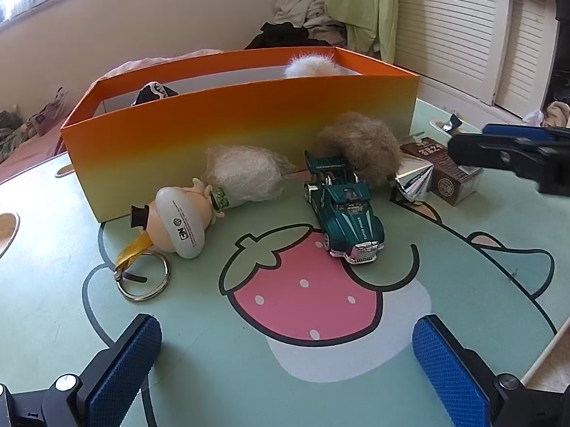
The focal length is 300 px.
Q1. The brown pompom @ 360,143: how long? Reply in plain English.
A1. The longest measurement of the brown pompom @ 360,143 is around 1.9 inches.

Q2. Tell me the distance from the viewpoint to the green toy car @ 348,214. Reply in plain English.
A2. The distance between the lens and the green toy car @ 348,214 is 5.5 inches.

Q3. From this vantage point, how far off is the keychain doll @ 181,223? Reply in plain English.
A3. Seen from the camera, the keychain doll @ 181,223 lies at a depth of 5.0 inches.

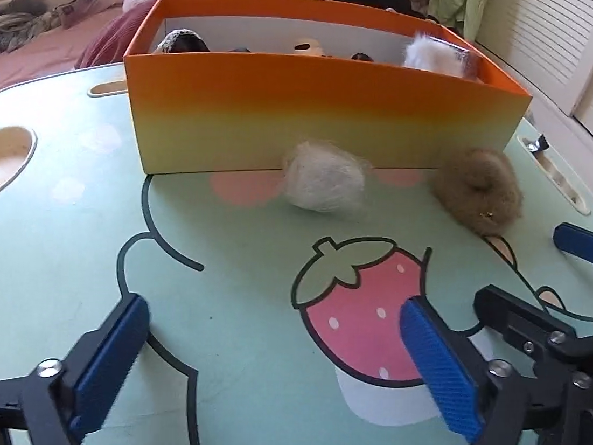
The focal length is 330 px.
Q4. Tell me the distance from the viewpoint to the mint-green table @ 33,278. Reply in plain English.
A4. The distance between the lens and the mint-green table @ 33,278 is 4.7 inches.

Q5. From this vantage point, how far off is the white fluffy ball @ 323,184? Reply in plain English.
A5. Seen from the camera, the white fluffy ball @ 323,184 lies at a depth of 5.5 inches.

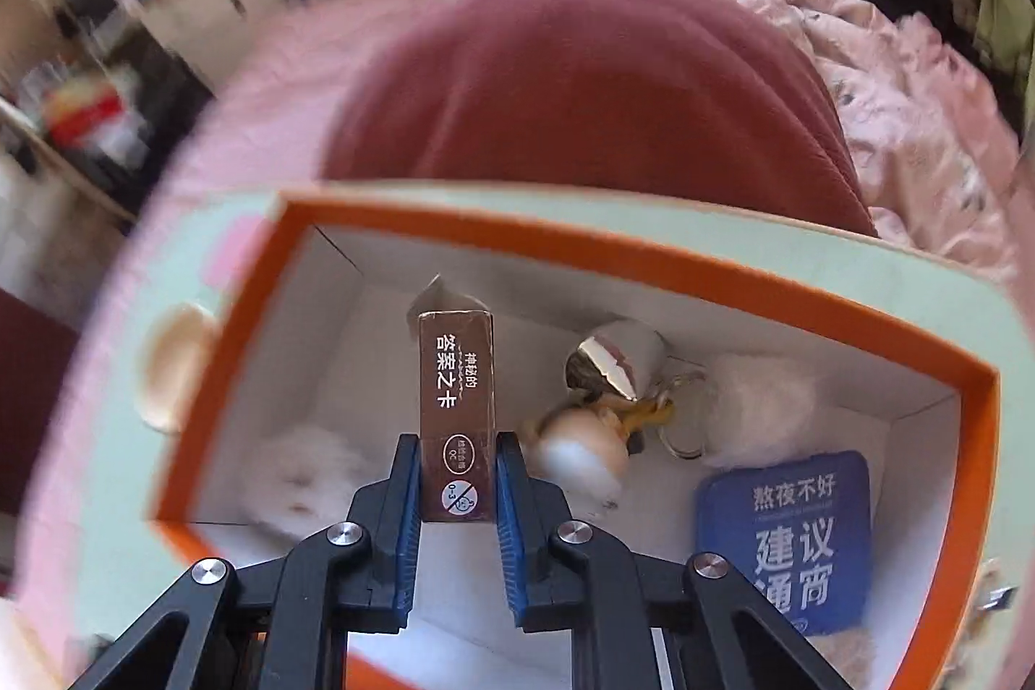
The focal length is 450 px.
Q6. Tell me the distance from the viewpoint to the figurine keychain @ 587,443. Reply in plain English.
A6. The distance between the lens and the figurine keychain @ 587,443 is 4.6 inches.

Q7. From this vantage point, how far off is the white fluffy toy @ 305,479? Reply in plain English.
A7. Seen from the camera, the white fluffy toy @ 305,479 lies at a depth of 6.2 inches.

